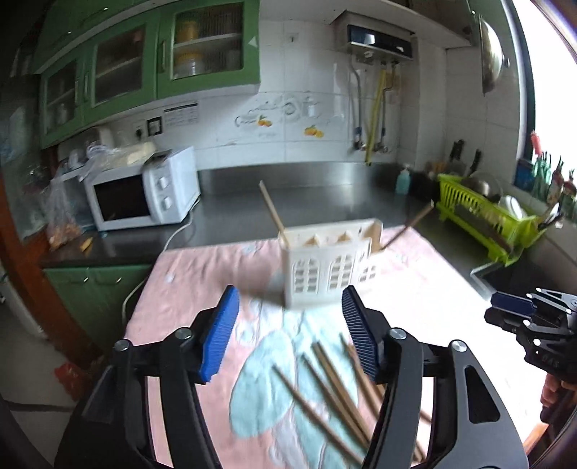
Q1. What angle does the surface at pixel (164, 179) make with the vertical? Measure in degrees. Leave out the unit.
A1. 1

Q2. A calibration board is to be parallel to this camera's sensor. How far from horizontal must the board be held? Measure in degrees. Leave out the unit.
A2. 62

